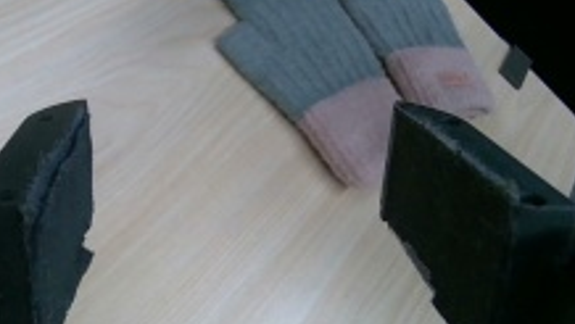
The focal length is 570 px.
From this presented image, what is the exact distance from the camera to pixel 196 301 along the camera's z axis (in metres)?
0.257

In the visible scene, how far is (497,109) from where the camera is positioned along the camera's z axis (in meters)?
0.447

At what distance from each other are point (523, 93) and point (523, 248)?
43.2cm

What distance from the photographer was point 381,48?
385 millimetres

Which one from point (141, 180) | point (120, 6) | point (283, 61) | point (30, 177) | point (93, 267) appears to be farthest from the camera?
point (283, 61)

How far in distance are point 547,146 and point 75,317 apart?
0.370 m

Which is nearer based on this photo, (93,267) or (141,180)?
(93,267)

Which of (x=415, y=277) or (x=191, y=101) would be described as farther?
(x=415, y=277)

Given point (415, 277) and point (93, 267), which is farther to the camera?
point (415, 277)

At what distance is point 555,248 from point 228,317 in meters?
0.204

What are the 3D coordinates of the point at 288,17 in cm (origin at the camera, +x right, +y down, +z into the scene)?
(0.0, -8.9, 35.0)

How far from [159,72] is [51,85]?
59 mm

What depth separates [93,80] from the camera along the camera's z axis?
269 millimetres

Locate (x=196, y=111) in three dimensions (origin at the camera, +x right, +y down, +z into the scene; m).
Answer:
(-0.048, -0.026, 0.297)

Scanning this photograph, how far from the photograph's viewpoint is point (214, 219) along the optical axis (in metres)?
0.278

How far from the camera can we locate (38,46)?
0.852 ft

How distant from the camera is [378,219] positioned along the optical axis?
0.337 meters

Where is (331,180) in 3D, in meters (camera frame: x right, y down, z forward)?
(0.023, 0.010, 0.330)

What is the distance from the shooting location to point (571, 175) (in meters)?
0.462

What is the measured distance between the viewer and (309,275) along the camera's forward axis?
296mm

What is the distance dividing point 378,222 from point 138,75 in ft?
0.510

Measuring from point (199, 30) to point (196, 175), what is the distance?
9.0cm

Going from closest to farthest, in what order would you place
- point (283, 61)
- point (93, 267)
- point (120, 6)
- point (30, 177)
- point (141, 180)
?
1. point (30, 177)
2. point (93, 267)
3. point (141, 180)
4. point (120, 6)
5. point (283, 61)
